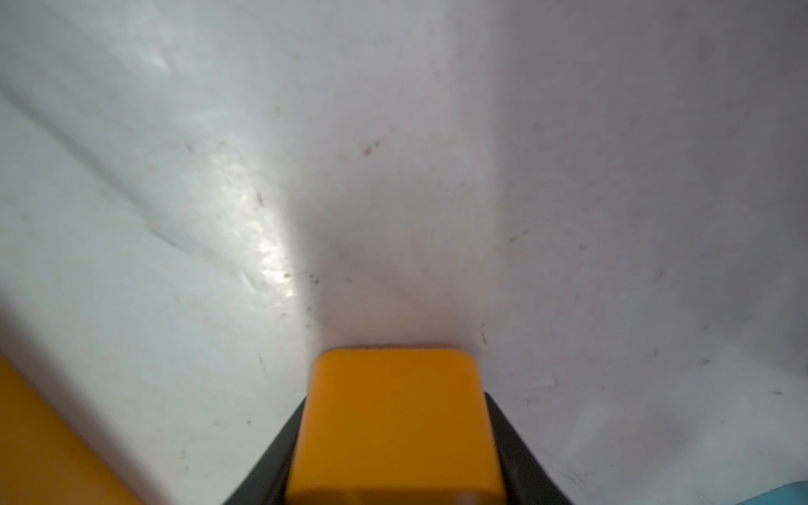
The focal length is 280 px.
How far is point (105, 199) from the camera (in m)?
0.054
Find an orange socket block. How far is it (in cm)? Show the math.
Position in the image: (397, 435)
Endpoints: (300, 426), (490, 426)
Apparent span = 490 - 300 = 190 px
Real span ≈ 4.6 cm
Distance from the camera = focal length · real span / apparent span = 280 · 4.6 / 190 = 6.8 cm
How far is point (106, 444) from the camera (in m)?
0.098
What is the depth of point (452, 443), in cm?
6.5
